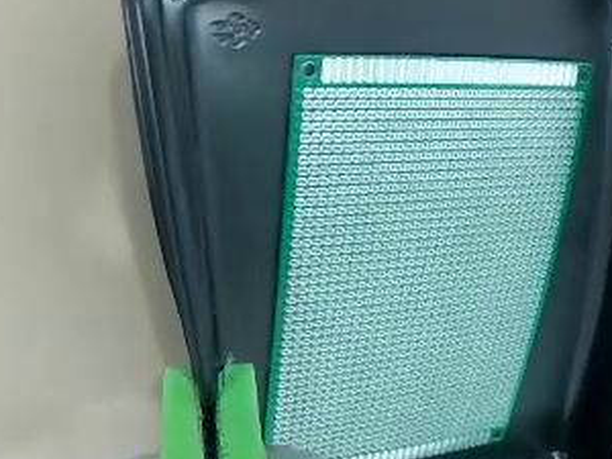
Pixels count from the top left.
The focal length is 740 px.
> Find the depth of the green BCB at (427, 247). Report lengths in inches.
6.5 in
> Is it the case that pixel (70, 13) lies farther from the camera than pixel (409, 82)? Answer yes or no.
no
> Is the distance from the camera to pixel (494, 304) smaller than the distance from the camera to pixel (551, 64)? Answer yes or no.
no
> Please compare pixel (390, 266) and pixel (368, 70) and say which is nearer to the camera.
pixel (368, 70)
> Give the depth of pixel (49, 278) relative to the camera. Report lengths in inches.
5.6 in
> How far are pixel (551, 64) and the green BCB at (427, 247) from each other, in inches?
2.0 in
